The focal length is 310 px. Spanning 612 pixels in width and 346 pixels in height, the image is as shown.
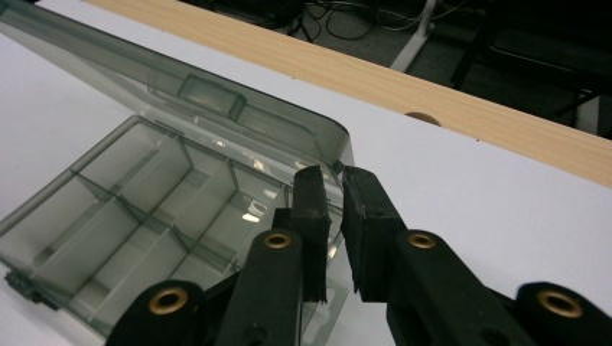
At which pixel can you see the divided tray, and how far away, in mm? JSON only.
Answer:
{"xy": [136, 209], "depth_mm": 210}

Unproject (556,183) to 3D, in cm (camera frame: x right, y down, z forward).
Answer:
(21.8, 1.0, 27.0)

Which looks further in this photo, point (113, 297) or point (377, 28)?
point (377, 28)

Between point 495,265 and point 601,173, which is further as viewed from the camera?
point 601,173

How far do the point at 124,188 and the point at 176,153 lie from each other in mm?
49

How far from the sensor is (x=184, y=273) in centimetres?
22.2

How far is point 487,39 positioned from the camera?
0.846m

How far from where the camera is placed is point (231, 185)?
0.820 ft

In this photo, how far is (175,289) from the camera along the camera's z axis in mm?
59

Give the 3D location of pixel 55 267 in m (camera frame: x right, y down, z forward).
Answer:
(-0.153, 0.058, 0.191)

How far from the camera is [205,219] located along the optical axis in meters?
0.237

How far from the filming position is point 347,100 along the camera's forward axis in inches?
13.06

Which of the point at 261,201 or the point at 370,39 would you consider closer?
the point at 261,201

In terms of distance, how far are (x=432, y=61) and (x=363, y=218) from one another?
158.4 cm

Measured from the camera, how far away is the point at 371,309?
21.1 cm

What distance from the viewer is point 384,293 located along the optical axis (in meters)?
0.078

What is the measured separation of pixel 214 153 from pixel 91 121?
0.165 m

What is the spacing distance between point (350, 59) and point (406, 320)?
1.287ft
